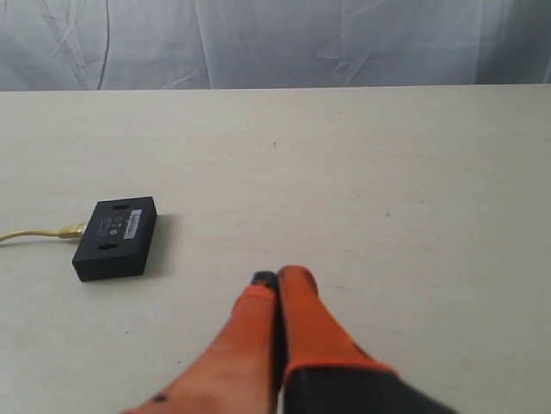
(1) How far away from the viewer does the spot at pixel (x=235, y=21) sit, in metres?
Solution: Around 0.771 metres.
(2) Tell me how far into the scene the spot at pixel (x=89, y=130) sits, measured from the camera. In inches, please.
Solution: Depth: 24.0 inches.
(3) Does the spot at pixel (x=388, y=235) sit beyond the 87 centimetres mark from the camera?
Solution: No.
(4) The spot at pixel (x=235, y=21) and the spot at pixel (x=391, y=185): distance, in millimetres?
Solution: I'd say 478 millimetres.
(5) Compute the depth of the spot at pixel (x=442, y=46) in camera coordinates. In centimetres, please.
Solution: I'd estimate 74.3 centimetres.
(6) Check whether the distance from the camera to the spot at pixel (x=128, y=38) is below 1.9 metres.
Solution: Yes.
